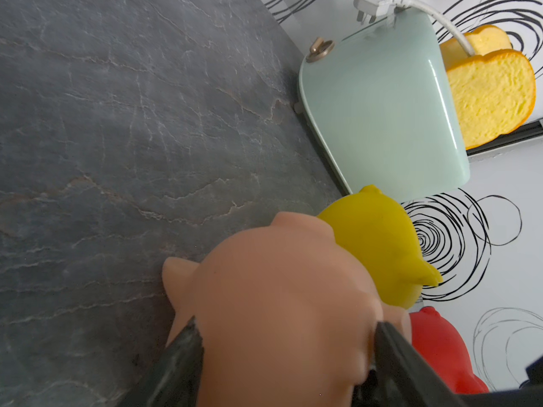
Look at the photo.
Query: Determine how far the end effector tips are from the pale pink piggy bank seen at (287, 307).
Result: 0.7 centimetres away.
